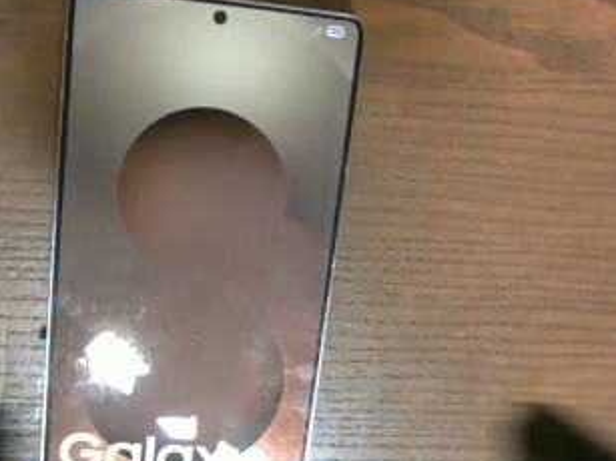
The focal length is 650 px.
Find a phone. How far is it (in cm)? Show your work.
Location: (207, 79)
Edge pixels: (52, 264), (330, 284)
Size in pixels = sqrt((330 - 52)**2 + (284 - 264)**2) = 279 px
Real size ~ 7.7 cm
Distance from the camera = focal length * real size / size in pixels = 650 * 7.7 / 279 = 17.9 cm
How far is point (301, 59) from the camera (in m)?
0.17
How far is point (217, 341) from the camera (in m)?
0.19
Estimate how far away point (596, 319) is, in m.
0.21
